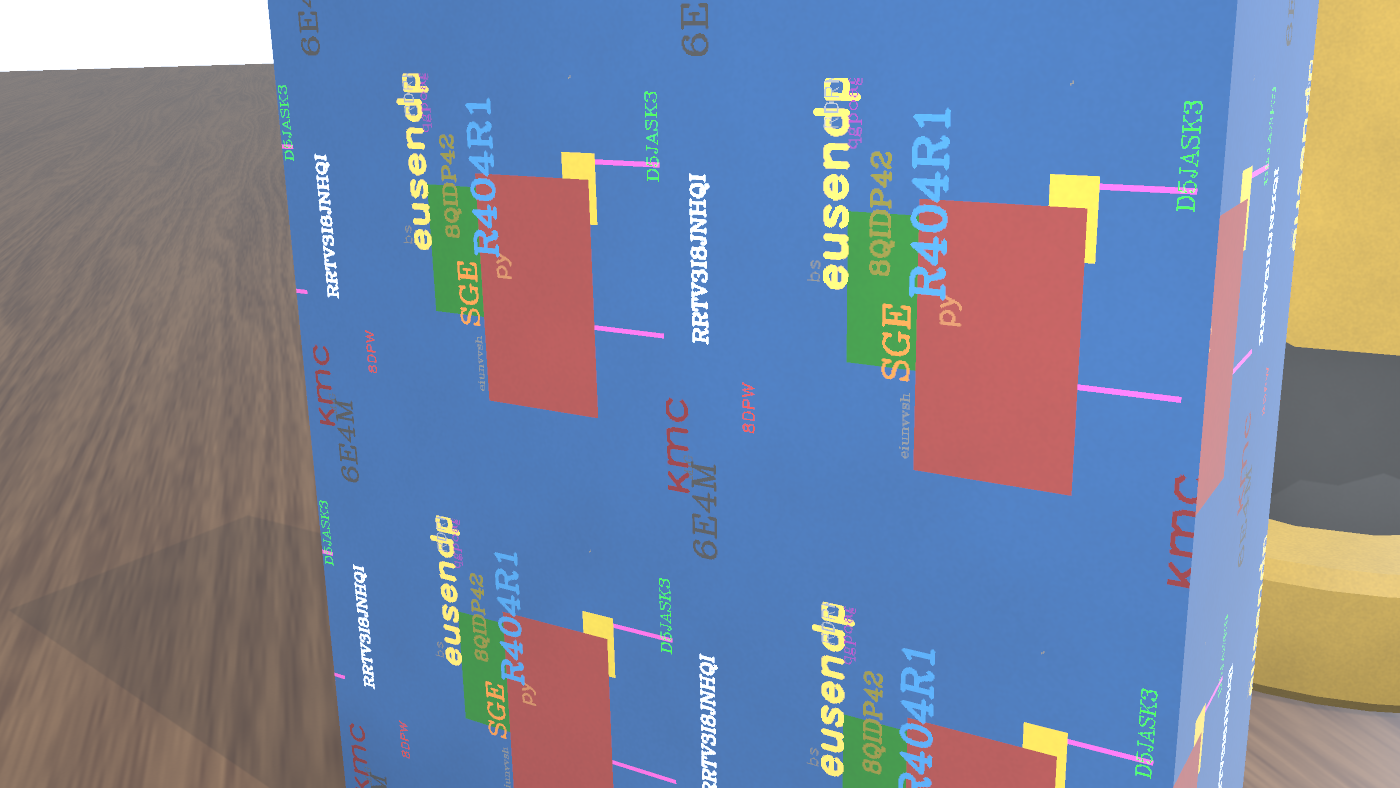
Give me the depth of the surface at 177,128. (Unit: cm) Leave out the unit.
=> 209.1
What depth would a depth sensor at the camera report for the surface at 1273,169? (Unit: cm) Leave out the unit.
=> 19.4
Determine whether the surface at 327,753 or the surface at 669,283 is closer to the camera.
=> surface at 669,283
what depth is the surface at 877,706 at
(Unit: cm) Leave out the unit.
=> 20.9
